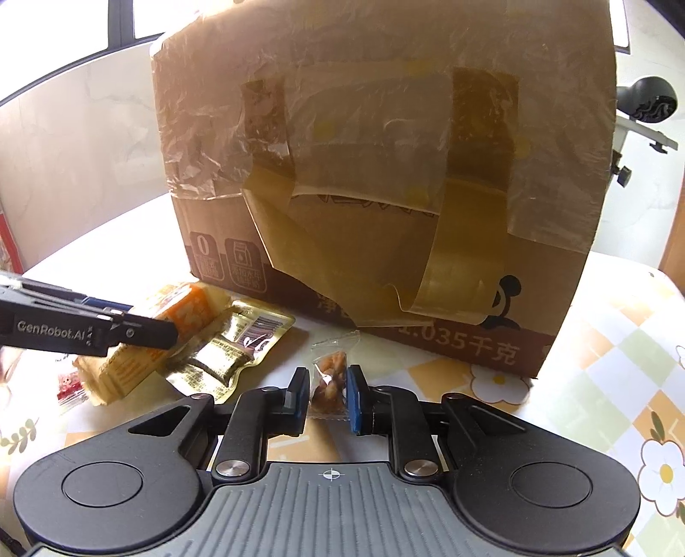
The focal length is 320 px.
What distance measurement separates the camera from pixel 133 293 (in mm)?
267

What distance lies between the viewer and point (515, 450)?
0.057 metres

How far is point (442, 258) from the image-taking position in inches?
4.15

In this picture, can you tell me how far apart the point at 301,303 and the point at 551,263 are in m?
0.156

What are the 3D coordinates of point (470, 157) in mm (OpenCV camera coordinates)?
(60, -59, 117)

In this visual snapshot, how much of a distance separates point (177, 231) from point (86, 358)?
0.885 feet

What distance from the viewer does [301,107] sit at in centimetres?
13.9

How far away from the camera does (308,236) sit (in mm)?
134

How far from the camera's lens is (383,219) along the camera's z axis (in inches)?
5.98

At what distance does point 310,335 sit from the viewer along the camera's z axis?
0.210 m

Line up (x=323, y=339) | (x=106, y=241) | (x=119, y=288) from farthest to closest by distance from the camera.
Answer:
(x=106, y=241) → (x=119, y=288) → (x=323, y=339)

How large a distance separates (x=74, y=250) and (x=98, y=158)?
2.377 feet

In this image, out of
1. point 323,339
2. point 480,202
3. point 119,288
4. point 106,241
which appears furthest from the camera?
point 106,241

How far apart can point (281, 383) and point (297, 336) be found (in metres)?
0.040

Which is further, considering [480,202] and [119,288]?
[119,288]

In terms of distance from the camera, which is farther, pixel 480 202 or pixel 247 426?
pixel 480 202

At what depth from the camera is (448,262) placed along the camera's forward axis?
0.105 meters

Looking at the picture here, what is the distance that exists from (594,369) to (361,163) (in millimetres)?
202

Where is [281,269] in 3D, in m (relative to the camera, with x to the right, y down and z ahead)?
(-0.018, -0.011, 0.119)

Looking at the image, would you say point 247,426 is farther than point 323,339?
No

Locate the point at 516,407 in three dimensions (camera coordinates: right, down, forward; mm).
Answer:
(104, 61, 150)

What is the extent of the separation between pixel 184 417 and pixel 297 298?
14.8cm

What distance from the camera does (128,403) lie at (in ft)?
0.537
